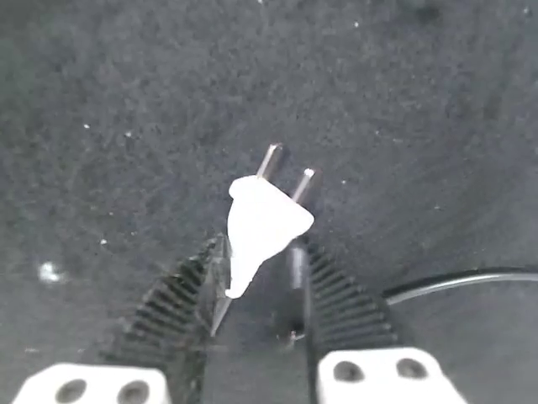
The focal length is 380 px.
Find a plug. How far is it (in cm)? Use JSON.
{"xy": [266, 219], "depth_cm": 11.1}
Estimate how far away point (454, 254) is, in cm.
13.3
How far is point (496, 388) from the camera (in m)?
0.160
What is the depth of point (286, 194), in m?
0.118
